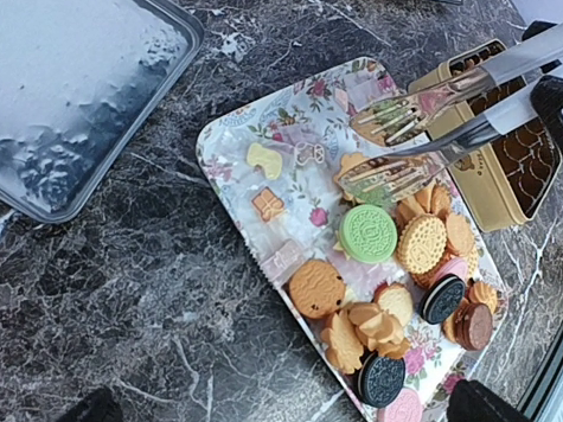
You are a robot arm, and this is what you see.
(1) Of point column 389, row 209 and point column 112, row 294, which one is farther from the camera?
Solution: Point column 389, row 209
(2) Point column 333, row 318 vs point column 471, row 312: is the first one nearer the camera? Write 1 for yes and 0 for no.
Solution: 1
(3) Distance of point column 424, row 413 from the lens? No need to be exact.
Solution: About 30 cm
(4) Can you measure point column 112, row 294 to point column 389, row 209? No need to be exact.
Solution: About 21 cm
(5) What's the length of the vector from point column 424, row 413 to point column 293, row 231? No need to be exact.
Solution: About 20 cm
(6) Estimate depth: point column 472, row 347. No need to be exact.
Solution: About 32 cm
